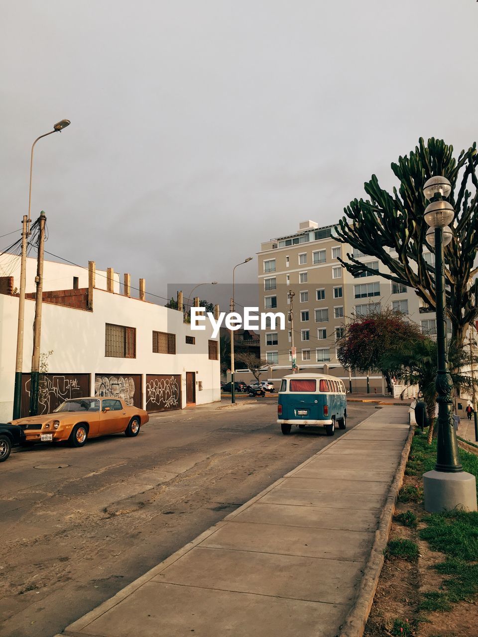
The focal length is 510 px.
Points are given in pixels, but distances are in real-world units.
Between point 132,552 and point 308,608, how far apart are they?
270cm

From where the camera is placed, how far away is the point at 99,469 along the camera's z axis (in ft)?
37.3

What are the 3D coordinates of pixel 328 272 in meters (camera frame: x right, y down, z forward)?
(12.52, -6.35, 70.56)

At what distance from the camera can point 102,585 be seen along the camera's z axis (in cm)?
507

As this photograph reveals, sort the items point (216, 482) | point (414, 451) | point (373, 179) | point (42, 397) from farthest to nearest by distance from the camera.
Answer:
point (42, 397) → point (373, 179) → point (414, 451) → point (216, 482)

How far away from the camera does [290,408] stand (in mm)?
17219

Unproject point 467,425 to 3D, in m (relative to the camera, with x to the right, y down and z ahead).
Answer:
(13.57, 6.38, 30.11)

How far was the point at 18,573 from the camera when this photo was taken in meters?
5.43

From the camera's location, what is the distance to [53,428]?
14.3 metres

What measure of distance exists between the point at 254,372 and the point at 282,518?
209ft

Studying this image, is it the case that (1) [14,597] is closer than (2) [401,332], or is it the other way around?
(1) [14,597]

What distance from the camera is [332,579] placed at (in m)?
4.82

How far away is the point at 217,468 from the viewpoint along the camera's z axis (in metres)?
11.5

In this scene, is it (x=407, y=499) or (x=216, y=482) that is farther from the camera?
(x=216, y=482)

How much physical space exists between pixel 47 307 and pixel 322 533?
19.2m

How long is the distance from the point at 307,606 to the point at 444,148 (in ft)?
47.0

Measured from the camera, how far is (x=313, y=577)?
4.86m

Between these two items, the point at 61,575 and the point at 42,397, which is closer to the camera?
the point at 61,575

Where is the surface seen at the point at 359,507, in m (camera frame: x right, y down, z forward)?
(1.79, 2.81, 7.54)

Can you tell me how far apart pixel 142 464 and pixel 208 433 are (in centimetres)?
639

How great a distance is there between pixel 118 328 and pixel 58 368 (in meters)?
5.66

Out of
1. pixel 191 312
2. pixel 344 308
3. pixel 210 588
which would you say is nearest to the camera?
pixel 210 588

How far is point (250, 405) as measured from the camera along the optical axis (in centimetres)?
3616
